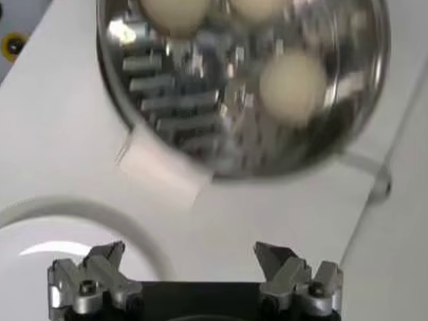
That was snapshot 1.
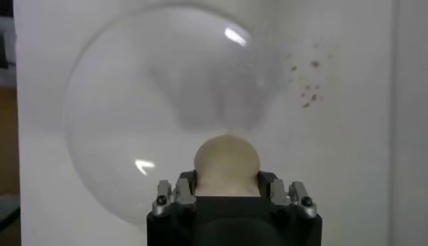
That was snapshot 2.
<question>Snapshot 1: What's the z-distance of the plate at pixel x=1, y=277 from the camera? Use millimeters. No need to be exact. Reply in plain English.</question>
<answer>The camera is 430 mm from the plate at pixel x=1, y=277.</answer>
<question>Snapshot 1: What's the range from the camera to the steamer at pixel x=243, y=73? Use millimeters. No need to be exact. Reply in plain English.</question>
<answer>It's roughly 404 mm from the lens.</answer>
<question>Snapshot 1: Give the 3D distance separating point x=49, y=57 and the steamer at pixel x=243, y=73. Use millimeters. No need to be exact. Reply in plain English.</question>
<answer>approx 280 mm</answer>
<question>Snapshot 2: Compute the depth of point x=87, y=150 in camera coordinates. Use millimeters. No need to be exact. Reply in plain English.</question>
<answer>Around 297 mm.</answer>
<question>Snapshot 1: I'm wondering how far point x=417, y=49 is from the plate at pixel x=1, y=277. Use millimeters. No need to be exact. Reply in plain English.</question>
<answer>Somewhere around 779 mm.</answer>
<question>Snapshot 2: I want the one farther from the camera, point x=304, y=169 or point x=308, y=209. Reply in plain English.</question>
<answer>That's point x=304, y=169.</answer>
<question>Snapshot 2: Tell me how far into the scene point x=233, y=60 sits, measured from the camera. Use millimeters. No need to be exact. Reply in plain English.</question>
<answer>Approximately 335 mm.</answer>
